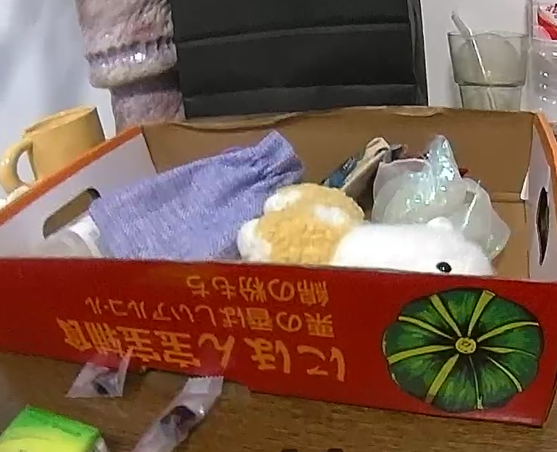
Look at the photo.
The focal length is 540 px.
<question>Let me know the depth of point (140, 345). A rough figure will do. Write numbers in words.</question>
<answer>Twenty-five centimetres</answer>
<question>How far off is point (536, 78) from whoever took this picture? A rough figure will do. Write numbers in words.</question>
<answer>Fifty-one centimetres</answer>
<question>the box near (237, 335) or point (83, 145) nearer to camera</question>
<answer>The box near (237, 335)</answer>
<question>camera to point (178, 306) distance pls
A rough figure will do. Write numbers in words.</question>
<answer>Twenty-two centimetres</answer>
